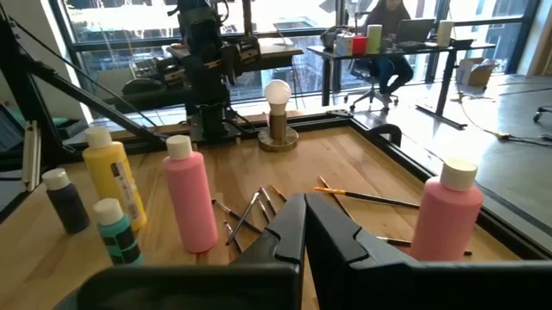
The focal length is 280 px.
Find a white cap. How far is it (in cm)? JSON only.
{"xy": [459, 172], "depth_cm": 24.4}
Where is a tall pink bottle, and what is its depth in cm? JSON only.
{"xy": [183, 163], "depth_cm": 32.7}
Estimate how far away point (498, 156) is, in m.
2.267
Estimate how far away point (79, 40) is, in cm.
310.7
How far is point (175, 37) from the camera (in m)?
3.296
